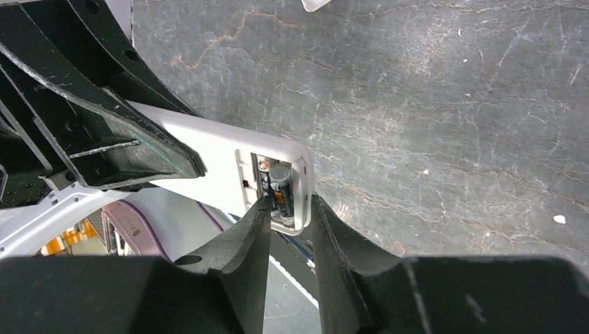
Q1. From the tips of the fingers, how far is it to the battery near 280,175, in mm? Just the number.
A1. 20

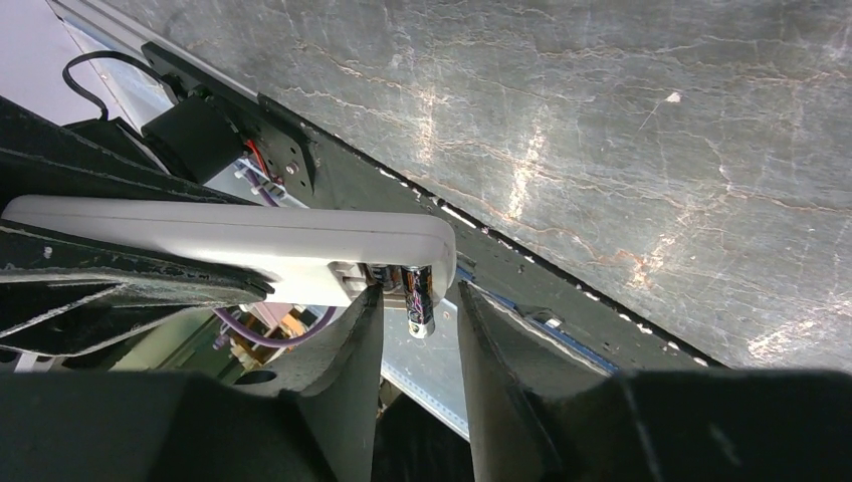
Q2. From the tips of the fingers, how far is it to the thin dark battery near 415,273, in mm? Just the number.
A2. 31

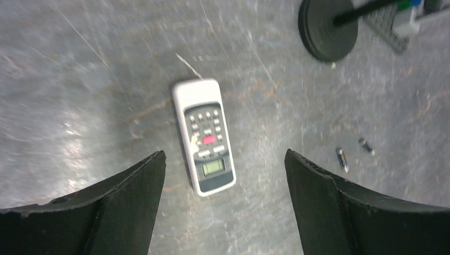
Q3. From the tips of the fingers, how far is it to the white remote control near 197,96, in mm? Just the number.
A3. 123

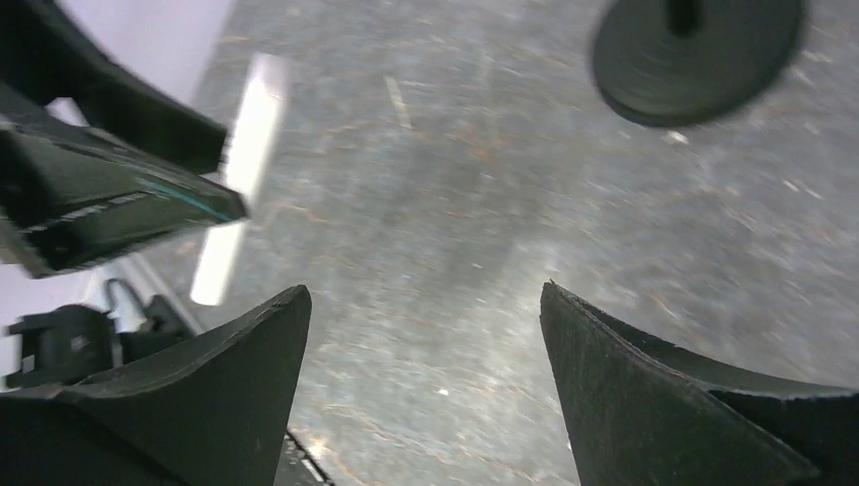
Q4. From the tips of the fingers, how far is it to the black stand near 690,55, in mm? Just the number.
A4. 232

